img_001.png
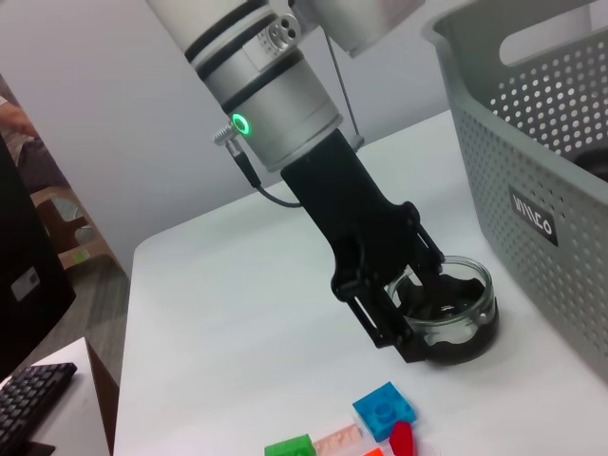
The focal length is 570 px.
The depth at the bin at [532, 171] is 32.7 centimetres.
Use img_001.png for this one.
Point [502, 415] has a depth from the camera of 36.3 centimetres.
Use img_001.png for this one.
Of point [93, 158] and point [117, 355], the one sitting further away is point [117, 355].
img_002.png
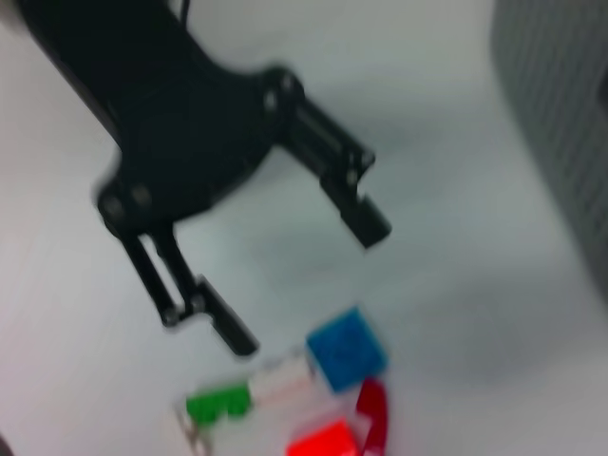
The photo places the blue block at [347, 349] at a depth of 29.0 centimetres.
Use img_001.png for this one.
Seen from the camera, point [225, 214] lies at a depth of 75.2 centimetres.
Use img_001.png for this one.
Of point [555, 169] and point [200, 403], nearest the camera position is point [555, 169].
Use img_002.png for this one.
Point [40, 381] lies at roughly 31.9 centimetres from the camera.
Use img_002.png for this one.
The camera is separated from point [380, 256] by 31.7 centimetres.
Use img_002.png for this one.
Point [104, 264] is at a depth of 34.2 centimetres.
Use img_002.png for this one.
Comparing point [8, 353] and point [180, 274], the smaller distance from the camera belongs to point [180, 274].
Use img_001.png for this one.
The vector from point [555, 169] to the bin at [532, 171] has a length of 3.9 centimetres.
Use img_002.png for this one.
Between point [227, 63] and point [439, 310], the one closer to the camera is point [439, 310].
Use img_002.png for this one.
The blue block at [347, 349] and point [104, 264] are 15.5 centimetres apart.
